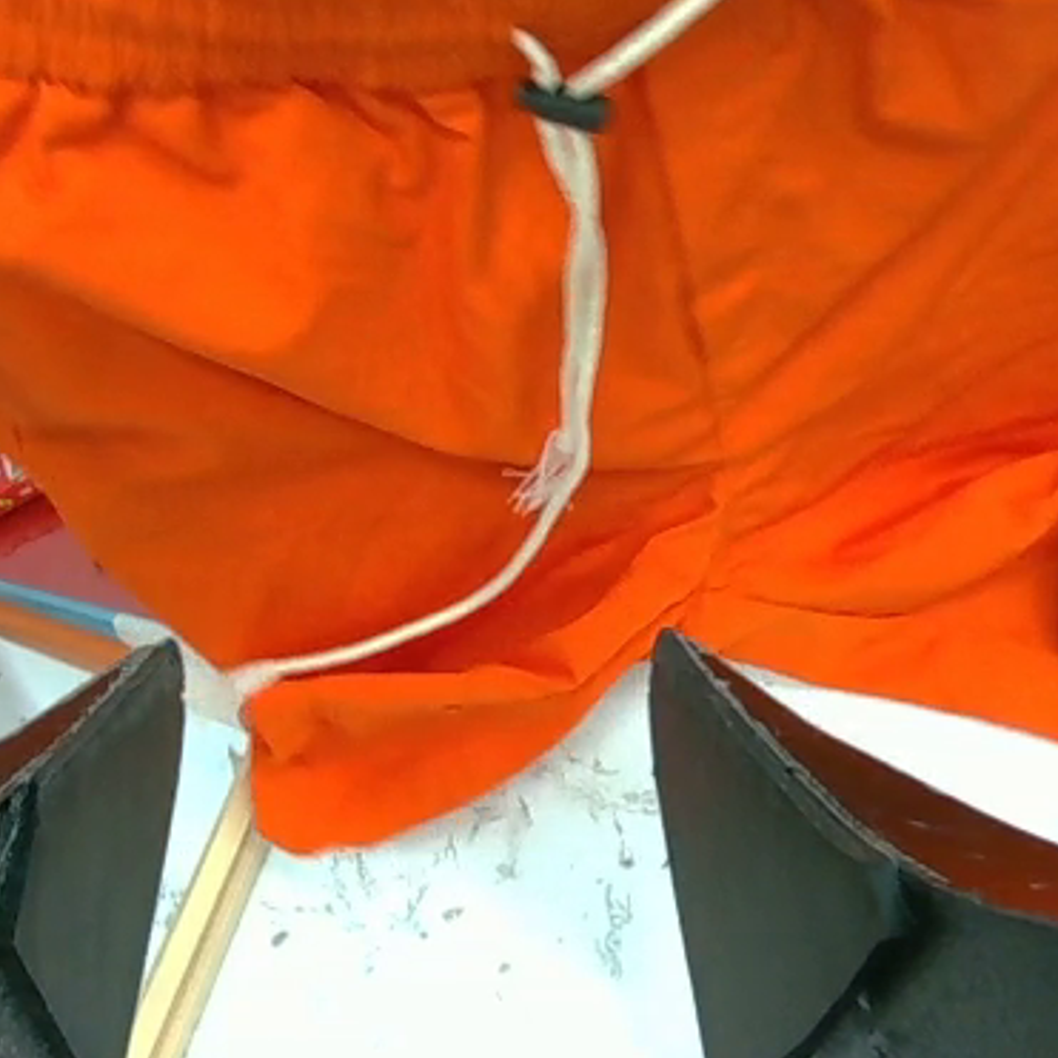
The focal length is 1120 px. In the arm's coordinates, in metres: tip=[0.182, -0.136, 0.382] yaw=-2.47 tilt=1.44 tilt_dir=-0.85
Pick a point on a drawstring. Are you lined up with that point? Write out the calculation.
Drawstring: at (566, 106)
Going straight down, the gripper lands at: (734, 1028)
Error right in the image ≈ 0.019 m, after correcting for the viewing angle (in raw pixels, the point is left of the landing spot)
Error up in the image ≈ 0.169 m
Image right, in the arm's axes = (cos(yaw), sin(yaw)) = (cos(-2.47), sin(-2.47)) = (-0.783, -0.622)
Image up, in the arm's axes = (-sin(yaw), cos(yaw)) = (0.622, -0.783)
Move = error right × image right + error up × image up = 0.019 × (-0.783, -0.622) + 0.169 × (0.622, -0.783) = (0.090, -0.144) m
New position = tip + move = (0.182, -0.136) + (0.090, -0.144) = (0.272, -0.280) m
Distance to move = √(0.090² + (-0.144)²) = 0.170 m
Lined up (within 0.02 m)? 0.170 ≥ 0.02, so no
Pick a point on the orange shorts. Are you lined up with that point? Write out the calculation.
Orange shorts: at (959, 394)
Going straight down, the gripper lands at: (734, 1028)
Error right in the image ≈ 0.128 m
Error up in the image ≈ 0.211 m
Image right, in the arm's axes = (cos(yaw), sin(yaw)) = (cos(-2.47), sin(-2.47)) = (-0.783, -0.622)
Image up, in the arm's axes = (-sin(yaw), cos(yaw)) = (0.622, -0.783)
Move = error right × image right + error up × image up = 0.128 × (-0.783, -0.622) + 0.211 × (0.622, -0.783) = (0.031, -0.245) m
New position = tip + move = (0.182, -0.136) + (0.031, -0.245) = (0.213, -0.381) m
Distance to move = √(0.031² + (-0.245)²) = 0.247 m
Lined up (within 0.02 m)? 0.247 ≥ 0.02, so no
